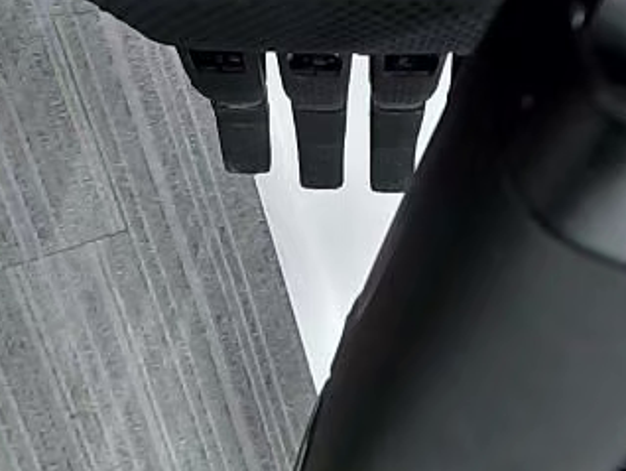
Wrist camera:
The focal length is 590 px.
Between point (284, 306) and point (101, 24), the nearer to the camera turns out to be point (101, 24).
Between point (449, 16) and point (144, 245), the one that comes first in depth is point (449, 16).
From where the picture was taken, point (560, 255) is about 4.4 cm away.
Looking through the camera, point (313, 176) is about 20.1 cm away.
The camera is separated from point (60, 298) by 59.4 cm.
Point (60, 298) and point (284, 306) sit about 24.4 cm from each other.
